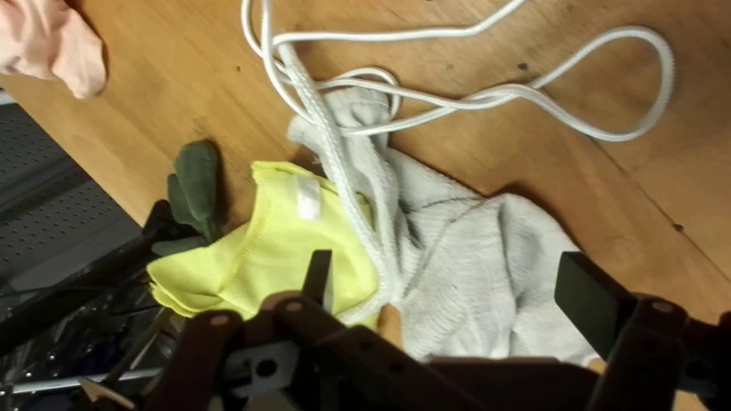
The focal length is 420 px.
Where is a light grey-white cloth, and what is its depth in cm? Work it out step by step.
Location: (473, 246)
Endpoints: (392, 263), (565, 233)
Size in pixels = √((565 − 392)² + (263 − 233)²) = 176 px
True size ≈ 12.8 cm
Distance = focal length × true size / size in pixels = 420 × 12.8 / 176 = 30.5 cm
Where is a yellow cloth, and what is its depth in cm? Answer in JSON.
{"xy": [221, 275], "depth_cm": 38.5}
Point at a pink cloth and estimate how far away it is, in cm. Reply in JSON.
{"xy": [49, 40], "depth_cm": 41.0}
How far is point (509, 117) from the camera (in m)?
0.29
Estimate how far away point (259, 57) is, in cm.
35.4
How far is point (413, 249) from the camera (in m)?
0.33
